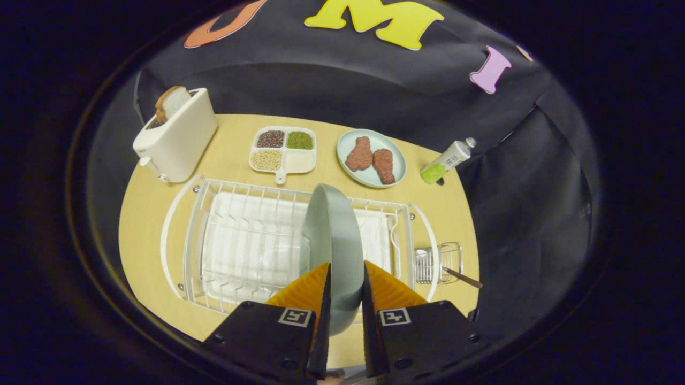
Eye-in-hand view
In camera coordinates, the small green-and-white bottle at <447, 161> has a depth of 399 mm.
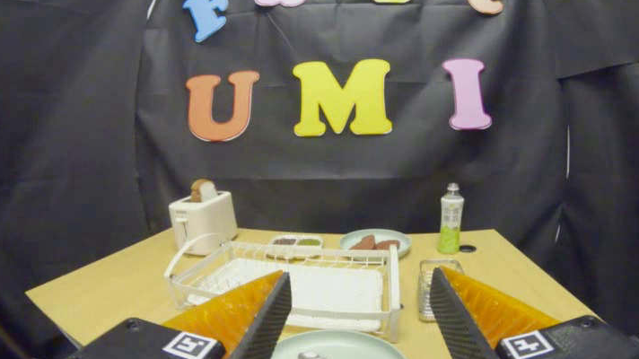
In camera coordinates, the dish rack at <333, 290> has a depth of 544 mm.
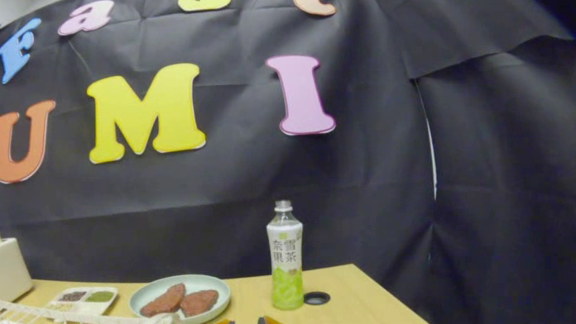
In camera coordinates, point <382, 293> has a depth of 423 mm.
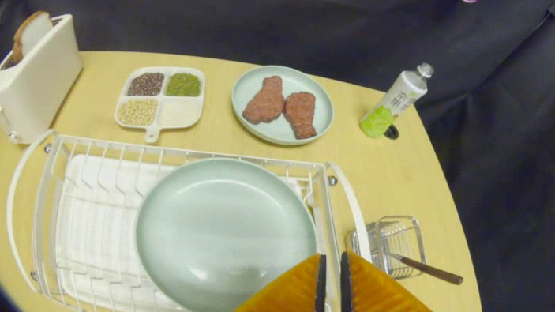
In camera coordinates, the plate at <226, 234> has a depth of 277 mm.
